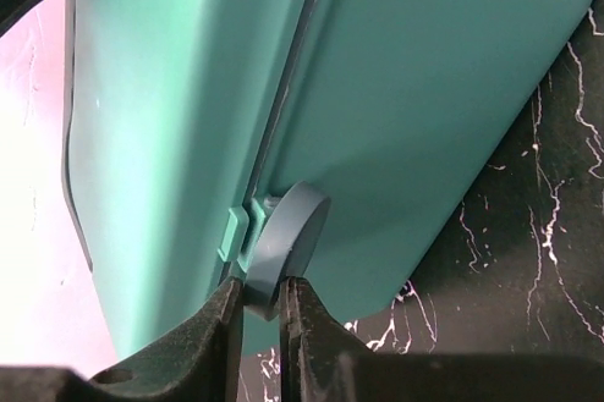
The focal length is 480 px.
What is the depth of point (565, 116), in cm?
18.9
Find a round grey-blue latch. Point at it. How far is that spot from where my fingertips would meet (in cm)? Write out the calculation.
Where the fingertips would meet: at (263, 286), depth ≈ 14.9 cm
Round grey-blue latch: at (289, 240), depth ≈ 14.1 cm
Forward = object depth - fingertip depth = 14.1 - 14.9 = -0.8 cm
Right of the fingertips ≈ 0.8 cm
Down from the fingertips ≈ -1.4 cm
Straight-line distance = sqrt(forward^2 + right^2 + down^2) = sqrt((-0.8)^2 + 0.8^2 + (-1.4)^2) = 1.8 cm
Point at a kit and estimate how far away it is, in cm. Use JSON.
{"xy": [179, 93], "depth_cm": 12.5}
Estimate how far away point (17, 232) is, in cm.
57.4
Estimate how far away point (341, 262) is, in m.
0.217
